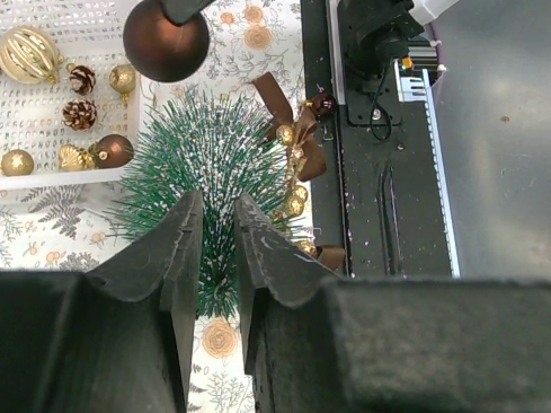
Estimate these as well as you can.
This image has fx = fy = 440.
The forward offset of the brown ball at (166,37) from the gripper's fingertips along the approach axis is 10.5 cm.
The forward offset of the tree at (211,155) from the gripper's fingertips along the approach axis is 4.5 cm.
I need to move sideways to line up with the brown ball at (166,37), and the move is 2.7 cm to the left.
